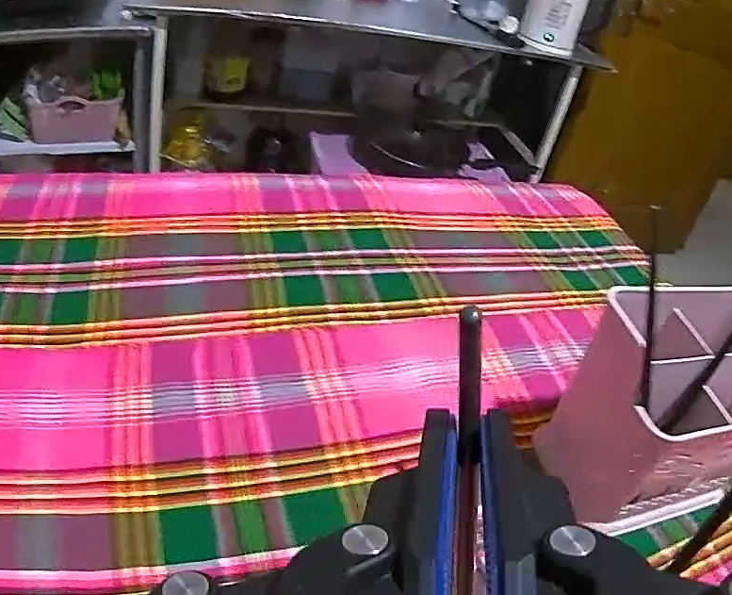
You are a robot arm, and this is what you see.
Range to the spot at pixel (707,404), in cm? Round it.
About 32 centimetres

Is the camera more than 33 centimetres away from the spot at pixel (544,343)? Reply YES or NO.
YES

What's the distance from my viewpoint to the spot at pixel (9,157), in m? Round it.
About 1.18 metres

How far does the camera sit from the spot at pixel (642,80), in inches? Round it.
About 59 inches

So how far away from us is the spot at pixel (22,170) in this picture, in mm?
About 1202 millimetres

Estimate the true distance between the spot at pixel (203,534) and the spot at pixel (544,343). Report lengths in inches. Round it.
About 13 inches

